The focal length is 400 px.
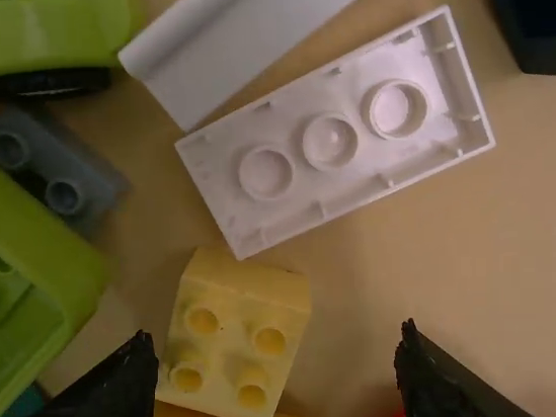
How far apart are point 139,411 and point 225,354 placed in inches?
0.92

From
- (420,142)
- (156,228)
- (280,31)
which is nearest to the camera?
(280,31)

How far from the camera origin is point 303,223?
9.6 cm

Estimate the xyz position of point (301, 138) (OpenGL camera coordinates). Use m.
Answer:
(0.005, 0.016, -0.092)

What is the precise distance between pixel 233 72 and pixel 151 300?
0.08m

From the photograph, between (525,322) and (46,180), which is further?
(525,322)

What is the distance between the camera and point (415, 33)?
8.4cm

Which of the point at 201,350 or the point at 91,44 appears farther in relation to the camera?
the point at 201,350

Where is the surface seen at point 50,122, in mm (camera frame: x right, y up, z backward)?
(-57, 21, -97)

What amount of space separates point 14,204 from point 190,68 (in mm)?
43

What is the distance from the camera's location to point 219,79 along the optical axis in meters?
0.06

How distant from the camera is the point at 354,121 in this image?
0.09 metres

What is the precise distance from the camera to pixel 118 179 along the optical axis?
10.3 centimetres

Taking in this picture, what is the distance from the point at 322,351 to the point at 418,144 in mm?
69

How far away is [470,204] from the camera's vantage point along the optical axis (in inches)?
4.18

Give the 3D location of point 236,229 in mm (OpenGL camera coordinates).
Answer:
(-10, -5, -99)

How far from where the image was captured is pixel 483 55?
0.312 ft

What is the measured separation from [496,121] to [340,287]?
0.196ft

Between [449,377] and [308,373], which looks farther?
[308,373]

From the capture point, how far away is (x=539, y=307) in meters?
0.11

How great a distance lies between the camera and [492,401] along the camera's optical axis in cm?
6.5

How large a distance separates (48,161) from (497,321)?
13.0cm

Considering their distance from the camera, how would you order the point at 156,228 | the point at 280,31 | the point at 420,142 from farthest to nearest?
the point at 156,228 > the point at 420,142 > the point at 280,31
